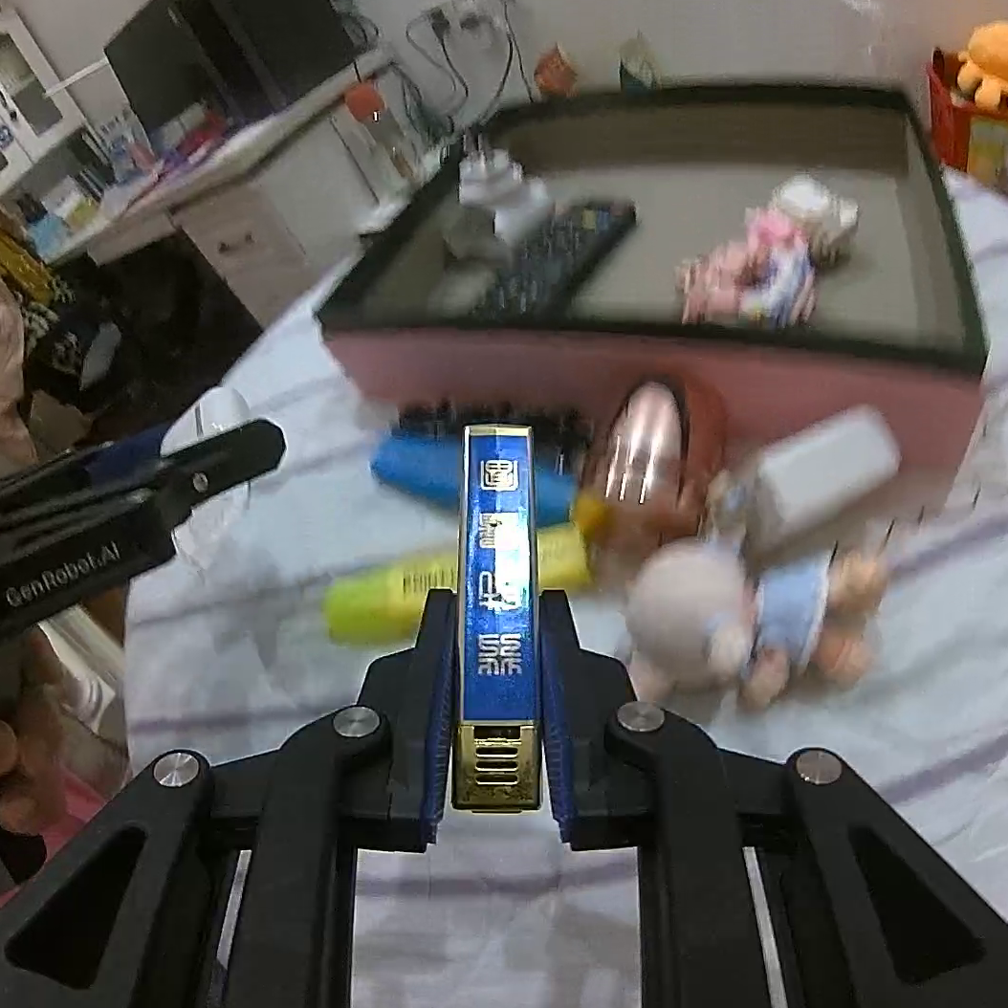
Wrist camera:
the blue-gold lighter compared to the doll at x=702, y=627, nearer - the blue-gold lighter
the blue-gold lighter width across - 1.4 cm
